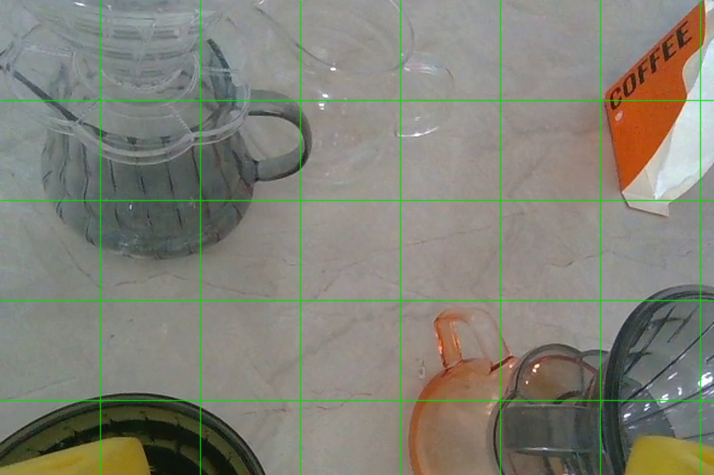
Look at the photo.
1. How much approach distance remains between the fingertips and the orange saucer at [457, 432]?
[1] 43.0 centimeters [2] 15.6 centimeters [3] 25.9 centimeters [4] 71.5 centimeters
[2] 15.6 centimeters
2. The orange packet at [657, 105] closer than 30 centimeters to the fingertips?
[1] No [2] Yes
[1] No
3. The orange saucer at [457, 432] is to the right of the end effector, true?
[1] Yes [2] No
[1] Yes
